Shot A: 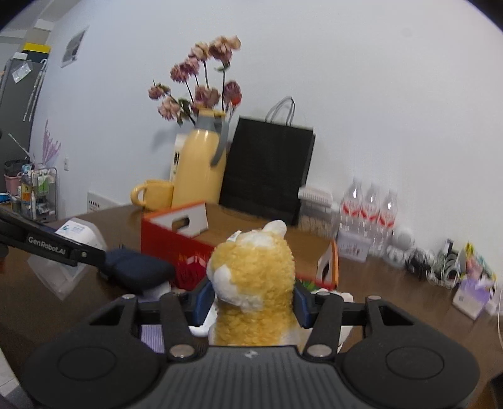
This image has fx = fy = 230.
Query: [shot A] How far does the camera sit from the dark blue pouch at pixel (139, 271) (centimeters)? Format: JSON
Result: {"answer_cm": 26.8}
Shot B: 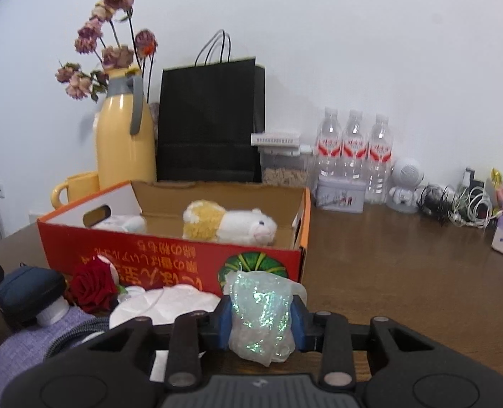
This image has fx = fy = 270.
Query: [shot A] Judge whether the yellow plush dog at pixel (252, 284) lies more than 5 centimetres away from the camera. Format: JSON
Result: {"answer": true}
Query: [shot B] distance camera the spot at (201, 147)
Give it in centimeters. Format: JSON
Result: {"answer_cm": 62.0}
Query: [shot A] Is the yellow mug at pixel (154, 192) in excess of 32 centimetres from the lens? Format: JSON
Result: {"answer": true}
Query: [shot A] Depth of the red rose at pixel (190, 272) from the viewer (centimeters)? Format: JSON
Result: {"answer_cm": 31.8}
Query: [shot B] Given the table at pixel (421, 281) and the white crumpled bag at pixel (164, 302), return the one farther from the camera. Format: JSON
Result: {"answer": "table"}
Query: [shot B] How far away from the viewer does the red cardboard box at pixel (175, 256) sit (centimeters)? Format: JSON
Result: {"answer_cm": 22.3}
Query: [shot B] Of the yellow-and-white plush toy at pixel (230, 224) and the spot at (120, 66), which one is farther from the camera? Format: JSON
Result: {"answer": "spot at (120, 66)"}
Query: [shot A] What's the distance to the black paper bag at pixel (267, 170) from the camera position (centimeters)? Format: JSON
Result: {"answer_cm": 70.4}
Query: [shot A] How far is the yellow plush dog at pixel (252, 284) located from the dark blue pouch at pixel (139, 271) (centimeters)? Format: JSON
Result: {"answer_cm": 21.4}
